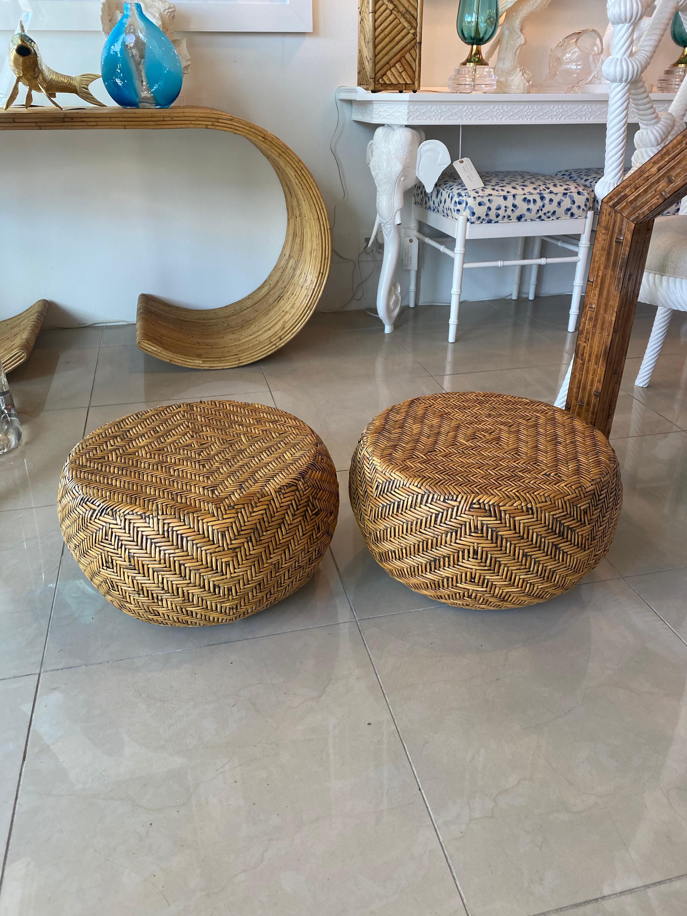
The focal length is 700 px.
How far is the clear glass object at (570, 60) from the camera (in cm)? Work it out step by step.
Endpoints: (575, 32), (575, 92)
Real size ≈ 23.4 cm
Size in the image = 92 - 32 = 60 px
Depth = focal length * real size / size in the image = 700 * 23.4 / 60 = 273.0 cm
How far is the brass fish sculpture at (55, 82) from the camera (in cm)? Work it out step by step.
Endpoints: (4, 105), (106, 105)
Real size ≈ 31.1 cm
Size in the image = 106 - 4 = 102 px
Depth = focal length * real size / size in the image = 700 * 31.1 / 102 = 213.4 cm
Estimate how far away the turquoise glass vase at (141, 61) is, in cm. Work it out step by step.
Endpoints: (138, 2), (138, 108)
Real size ≈ 31.3 cm
Size in the image = 108 - 2 = 106 px
Depth = focal length * real size / size in the image = 700 * 31.3 / 106 = 206.7 cm
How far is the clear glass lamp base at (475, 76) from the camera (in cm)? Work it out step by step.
Endpoints: (448, 79), (496, 79)
Real size ≈ 17.4 cm
Size in the image = 496 - 448 = 48 px
Depth = focal length * real size / size in the image = 700 * 17.4 / 48 = 253.7 cm
